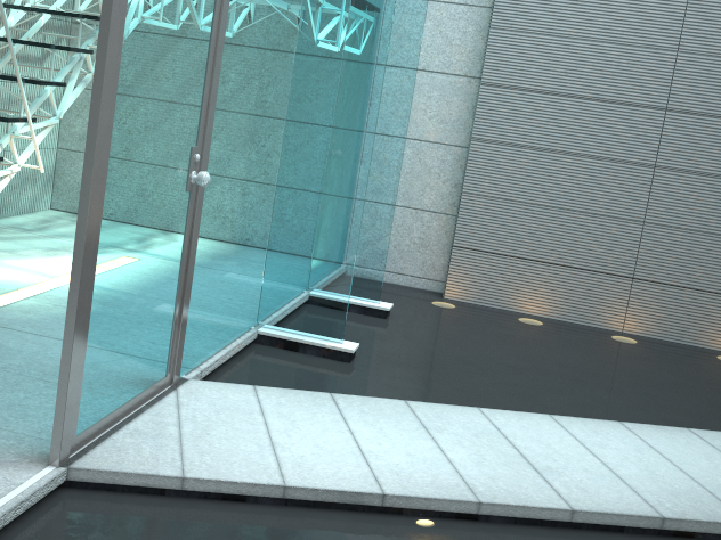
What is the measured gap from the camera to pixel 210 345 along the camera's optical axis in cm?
369

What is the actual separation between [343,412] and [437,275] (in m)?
2.77

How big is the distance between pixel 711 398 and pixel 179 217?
2.68 meters

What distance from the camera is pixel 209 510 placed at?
260 cm

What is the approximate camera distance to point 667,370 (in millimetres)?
4997

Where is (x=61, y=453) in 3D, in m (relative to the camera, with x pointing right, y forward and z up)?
(-0.76, 2.55, -0.47)

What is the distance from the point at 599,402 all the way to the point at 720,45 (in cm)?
228

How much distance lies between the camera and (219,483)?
2.65 metres

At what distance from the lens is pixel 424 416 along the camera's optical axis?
137 inches

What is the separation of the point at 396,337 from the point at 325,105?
1.22 meters

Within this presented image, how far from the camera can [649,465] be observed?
336 centimetres

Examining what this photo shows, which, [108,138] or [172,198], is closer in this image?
[108,138]

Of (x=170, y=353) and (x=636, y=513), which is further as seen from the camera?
(x=170, y=353)

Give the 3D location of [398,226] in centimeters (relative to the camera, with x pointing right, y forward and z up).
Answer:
(23, 605, 26)

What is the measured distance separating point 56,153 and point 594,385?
374 cm

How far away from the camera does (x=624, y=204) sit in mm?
5629

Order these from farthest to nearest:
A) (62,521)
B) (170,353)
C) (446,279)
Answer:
(446,279)
(170,353)
(62,521)

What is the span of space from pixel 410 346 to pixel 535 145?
1.64 m

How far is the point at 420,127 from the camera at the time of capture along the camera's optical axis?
594cm

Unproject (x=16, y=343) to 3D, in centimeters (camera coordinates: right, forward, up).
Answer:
(-122, 351, -26)

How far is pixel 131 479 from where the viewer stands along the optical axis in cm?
260

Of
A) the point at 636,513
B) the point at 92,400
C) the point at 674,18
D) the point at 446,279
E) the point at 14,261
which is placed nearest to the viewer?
the point at 92,400

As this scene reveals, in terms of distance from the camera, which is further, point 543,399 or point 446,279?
point 446,279
